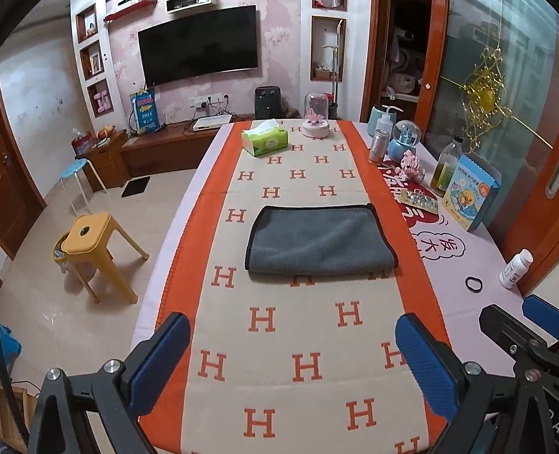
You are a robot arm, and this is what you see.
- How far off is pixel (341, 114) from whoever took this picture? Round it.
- The depth of pixel (341, 114) is 2.1 meters.
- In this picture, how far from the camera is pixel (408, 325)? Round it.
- From where the picture was taken, pixel (408, 325) is about 0.1 meters away.
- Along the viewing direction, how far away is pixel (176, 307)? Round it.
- In this image, the depth of pixel (176, 307) is roughly 0.4 meters.
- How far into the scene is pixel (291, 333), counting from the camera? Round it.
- The distance from the camera to pixel (291, 333) is 0.4 meters.
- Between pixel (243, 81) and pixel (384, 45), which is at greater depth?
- Of pixel (243, 81) and pixel (384, 45), the camera is farther from pixel (243, 81).
